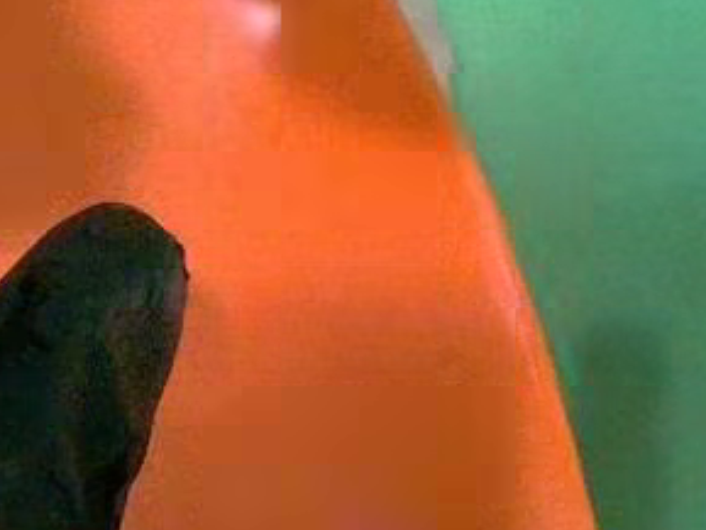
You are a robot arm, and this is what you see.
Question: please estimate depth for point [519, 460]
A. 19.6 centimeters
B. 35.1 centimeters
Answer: A

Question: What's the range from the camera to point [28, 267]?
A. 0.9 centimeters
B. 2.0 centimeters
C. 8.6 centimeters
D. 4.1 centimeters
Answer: C

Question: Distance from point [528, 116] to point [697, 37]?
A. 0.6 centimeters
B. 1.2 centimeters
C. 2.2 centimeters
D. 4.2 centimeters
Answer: D

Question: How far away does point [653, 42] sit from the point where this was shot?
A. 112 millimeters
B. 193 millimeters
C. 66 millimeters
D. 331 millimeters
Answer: B

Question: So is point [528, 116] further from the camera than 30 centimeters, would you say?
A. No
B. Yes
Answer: A

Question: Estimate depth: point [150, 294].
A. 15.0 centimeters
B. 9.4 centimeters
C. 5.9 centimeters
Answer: B

